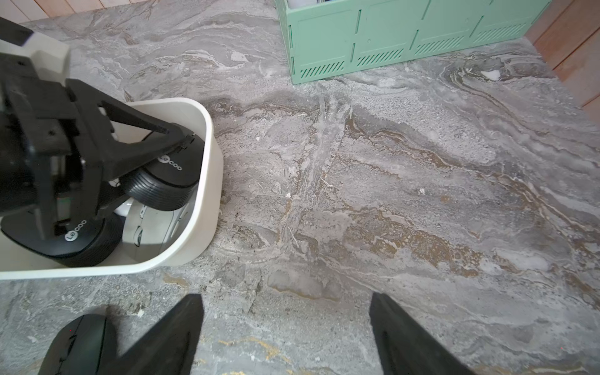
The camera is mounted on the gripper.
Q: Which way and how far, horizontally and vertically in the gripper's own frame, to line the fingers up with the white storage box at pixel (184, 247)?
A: 8.6 centimeters left; 3.2 centimeters down
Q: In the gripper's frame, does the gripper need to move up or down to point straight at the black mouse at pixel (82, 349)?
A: down
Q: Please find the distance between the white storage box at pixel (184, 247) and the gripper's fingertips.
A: 11.5 centimeters
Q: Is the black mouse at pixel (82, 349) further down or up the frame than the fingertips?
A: down
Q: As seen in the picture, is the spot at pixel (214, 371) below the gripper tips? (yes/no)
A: yes
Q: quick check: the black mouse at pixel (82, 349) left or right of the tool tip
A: left
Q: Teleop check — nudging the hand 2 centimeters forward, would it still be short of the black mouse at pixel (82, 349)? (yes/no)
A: yes
